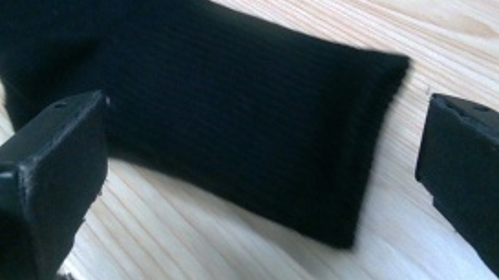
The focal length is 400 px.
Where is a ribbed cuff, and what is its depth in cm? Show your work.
Pixel: (183, 77)
Opposite edges: (106, 69), (373, 153)
Apparent span = sqrt((373 - 106)**2 + (153 - 69)**2) = 280 px
Real span ~ 10.7 cm
Distance from the camera = focal length * real span / apparent span = 400 * 10.7 / 280 = 15.3 cm
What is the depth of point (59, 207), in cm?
7.4
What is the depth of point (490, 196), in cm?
7.3
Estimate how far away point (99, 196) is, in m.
0.142
